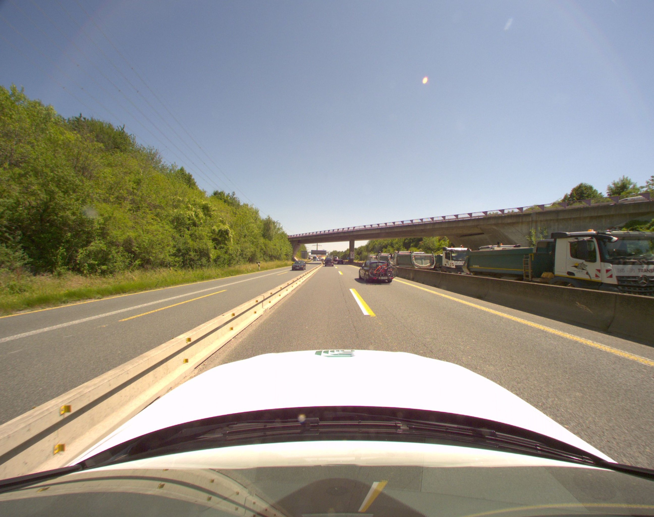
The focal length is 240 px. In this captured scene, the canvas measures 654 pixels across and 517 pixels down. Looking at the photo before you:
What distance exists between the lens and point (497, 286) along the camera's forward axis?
28.2 feet

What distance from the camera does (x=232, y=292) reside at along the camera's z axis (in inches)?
450

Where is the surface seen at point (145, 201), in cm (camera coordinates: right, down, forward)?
(-1634, -480, 2150)

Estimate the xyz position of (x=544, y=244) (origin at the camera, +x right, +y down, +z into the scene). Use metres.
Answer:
(9.58, -0.57, 11.00)

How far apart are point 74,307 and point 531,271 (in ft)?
59.3

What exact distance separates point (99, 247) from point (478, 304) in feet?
61.1

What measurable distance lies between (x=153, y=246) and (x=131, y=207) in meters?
3.29

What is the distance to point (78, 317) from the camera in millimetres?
6621

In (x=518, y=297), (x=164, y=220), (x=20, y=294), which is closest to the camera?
(x=518, y=297)

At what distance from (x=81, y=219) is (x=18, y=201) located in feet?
6.81

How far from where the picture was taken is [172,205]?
2521 centimetres

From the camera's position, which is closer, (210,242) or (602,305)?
(602,305)

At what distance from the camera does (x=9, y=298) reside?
871 cm

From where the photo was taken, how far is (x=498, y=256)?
534 inches

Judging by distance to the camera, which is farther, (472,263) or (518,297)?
(472,263)

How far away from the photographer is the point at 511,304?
773 cm

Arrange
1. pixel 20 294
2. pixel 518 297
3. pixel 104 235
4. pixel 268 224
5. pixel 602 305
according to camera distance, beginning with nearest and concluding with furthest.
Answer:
pixel 602 305 < pixel 518 297 < pixel 20 294 < pixel 104 235 < pixel 268 224

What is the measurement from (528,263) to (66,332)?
16208 mm

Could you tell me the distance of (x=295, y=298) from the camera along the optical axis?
31.2 ft

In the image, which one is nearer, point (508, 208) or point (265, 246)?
point (508, 208)

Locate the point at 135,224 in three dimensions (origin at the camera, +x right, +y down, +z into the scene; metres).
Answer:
(-14.43, -2.35, 18.01)

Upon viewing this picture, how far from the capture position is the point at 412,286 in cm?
1322

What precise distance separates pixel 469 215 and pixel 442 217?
5.12 metres
